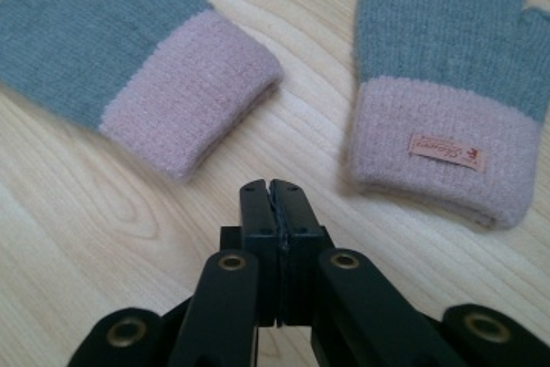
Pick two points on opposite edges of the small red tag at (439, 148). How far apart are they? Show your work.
Actual size ≈ 3.3 cm
Endpoints: (410, 141), (485, 161)
Size in the image = sqrt((485 - 410)^2 + (161 - 141)^2) = 78 px
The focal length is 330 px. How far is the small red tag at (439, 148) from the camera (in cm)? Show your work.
Distance = focal length * actual size / size in the image = 330 * 3.3 / 78 = 14.0 cm
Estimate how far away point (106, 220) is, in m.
0.159
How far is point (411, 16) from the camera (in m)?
0.169
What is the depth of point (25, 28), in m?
0.178
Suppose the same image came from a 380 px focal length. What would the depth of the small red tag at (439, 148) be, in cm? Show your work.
Distance = focal length * actual size / size in the image = 380 * 3.3 / 78 = 16.1 cm
